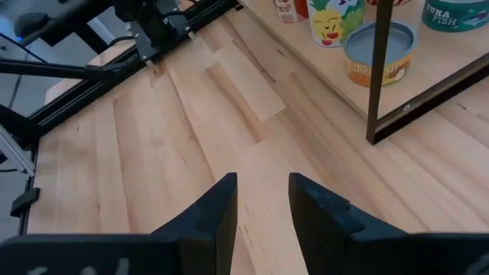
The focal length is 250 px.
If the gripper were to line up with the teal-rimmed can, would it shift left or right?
right
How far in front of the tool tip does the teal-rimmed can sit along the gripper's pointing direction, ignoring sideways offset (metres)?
0.179 m
